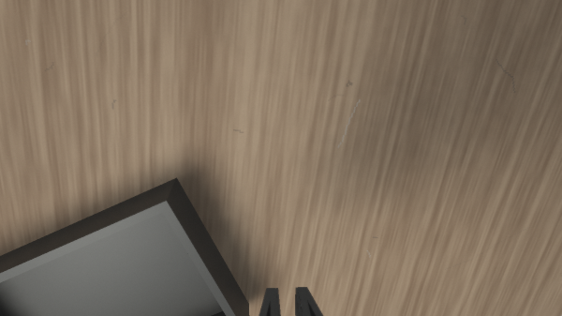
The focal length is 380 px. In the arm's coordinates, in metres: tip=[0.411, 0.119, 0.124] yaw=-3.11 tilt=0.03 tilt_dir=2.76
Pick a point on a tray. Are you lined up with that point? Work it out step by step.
Tray: at (102, 304)
Going straight down, the gripper lands at: (274, 227)
Gap right in the image ≈ -0.097 m
Gap up in the image ≈ -0.043 m
Image right, in the arm's axes = (cos(yaw), sin(yaw)) = (cos(-3.11), sin(-3.11)) = (-1.000, -0.032)
Image up, in the arm's axes = (-sin(yaw), cos(yaw)) = (0.032, -1.000)
Move = gap right × image right + gap up × image up = -0.097 × (-1.000, -0.032) + (-0.043) × (0.032, -1.000) = (0.096, 0.046) m
Goal = tip + move = (0.411, 0.119) + (0.096, 0.046) = (0.507, 0.165) m
Length of the move = √(0.096² + 0.046²) = 0.106 m
Lined up (within 0.02 m)? 0.106 ≥ 0.02, so no
